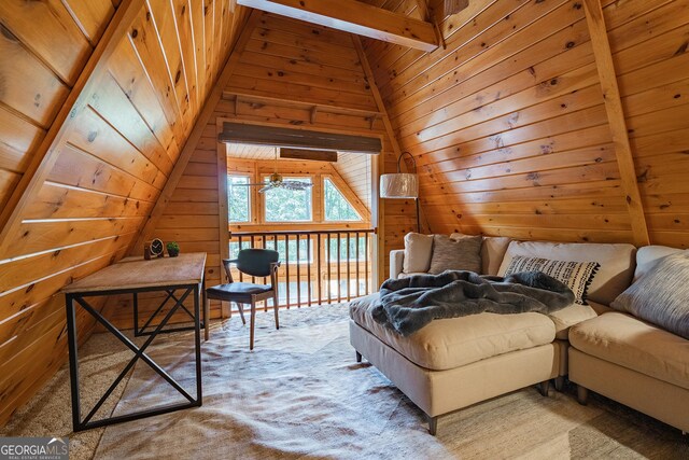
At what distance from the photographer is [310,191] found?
6727 millimetres

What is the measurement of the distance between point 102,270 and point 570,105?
132 inches

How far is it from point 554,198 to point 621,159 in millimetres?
660

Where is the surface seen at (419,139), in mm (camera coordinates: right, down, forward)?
(846, -1022, 3678)

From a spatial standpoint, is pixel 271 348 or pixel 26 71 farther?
pixel 271 348

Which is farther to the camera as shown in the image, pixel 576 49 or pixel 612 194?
pixel 612 194

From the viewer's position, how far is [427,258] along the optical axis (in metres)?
3.46

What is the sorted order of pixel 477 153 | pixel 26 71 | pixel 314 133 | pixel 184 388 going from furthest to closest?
pixel 314 133, pixel 477 153, pixel 184 388, pixel 26 71

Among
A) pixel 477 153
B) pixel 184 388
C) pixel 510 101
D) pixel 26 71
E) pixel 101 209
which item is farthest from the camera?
pixel 477 153

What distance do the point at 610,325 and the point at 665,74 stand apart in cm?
138

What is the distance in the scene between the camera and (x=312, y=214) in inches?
265

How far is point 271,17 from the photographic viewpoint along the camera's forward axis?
131 inches

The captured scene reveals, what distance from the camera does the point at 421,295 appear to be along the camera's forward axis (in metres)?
1.91

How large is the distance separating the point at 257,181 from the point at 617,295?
5.64 meters

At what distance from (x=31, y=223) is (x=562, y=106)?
2.94 metres

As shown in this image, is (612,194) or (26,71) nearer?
(26,71)

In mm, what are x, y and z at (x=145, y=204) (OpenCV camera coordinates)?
(-1665, -217, 2727)

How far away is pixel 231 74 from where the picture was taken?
324 centimetres

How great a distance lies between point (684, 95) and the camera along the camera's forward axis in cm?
174

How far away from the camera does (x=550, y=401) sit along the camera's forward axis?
6.23ft

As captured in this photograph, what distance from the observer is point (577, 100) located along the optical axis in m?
2.17

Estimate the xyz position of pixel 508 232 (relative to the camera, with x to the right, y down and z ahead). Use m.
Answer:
(1.69, 0.02, 3.35)

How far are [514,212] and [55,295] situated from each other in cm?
350
